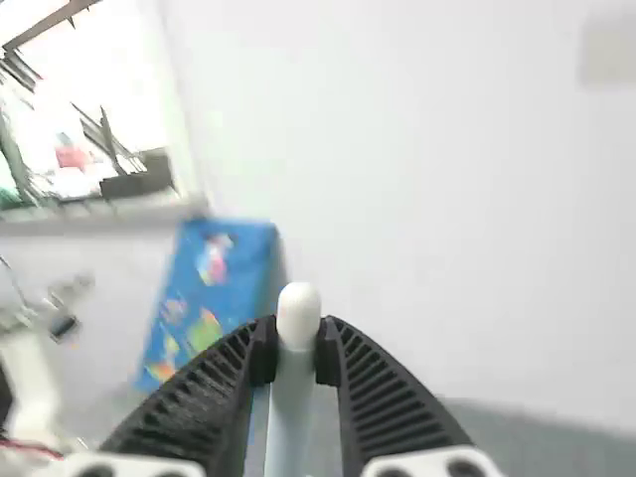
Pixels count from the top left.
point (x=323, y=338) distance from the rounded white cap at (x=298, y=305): 1.1 cm
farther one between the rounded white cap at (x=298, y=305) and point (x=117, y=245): point (x=117, y=245)
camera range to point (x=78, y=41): 87.1 cm
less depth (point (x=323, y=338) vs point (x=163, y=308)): point (x=323, y=338)
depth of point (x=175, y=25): 64.6 cm
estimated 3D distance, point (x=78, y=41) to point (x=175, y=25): 35.7 cm
